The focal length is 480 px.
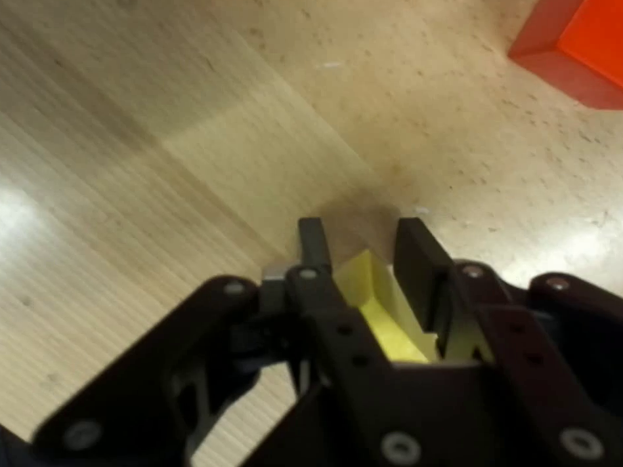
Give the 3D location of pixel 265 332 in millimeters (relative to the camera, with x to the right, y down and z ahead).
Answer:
(-11, 24, 117)

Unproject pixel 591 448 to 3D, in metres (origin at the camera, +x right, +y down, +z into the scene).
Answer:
(0.039, 0.030, 0.069)

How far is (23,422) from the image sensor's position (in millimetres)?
181

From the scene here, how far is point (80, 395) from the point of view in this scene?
0.270 ft

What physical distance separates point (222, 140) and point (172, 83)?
2.4cm

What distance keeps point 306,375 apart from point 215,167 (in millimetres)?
84

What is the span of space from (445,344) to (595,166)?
0.091m

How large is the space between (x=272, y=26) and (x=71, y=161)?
0.079 metres

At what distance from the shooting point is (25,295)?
16.8 centimetres

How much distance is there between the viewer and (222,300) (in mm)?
112

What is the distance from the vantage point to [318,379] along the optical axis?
0.291 ft

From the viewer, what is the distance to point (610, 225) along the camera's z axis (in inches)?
7.01

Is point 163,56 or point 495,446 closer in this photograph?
point 495,446

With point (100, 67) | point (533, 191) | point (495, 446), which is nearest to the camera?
point (495, 446)

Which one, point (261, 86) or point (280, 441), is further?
point (261, 86)

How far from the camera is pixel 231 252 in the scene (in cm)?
17.0

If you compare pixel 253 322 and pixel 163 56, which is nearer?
pixel 253 322

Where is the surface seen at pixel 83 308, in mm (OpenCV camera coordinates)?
(-83, 27, 171)

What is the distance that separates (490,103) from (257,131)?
0.255 ft

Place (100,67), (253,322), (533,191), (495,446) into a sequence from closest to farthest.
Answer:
(495,446) → (253,322) → (100,67) → (533,191)

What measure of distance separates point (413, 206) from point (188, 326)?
3.81 inches

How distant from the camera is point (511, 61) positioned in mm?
160

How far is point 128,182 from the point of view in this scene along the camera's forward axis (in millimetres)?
160
